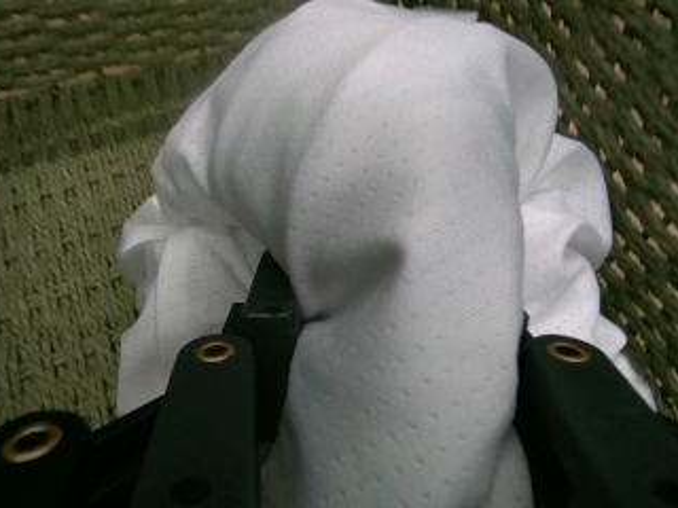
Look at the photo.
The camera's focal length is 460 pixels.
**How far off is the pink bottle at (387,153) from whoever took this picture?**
not found

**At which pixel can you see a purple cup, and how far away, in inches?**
no purple cup in this image

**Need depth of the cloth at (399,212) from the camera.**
2.8 inches

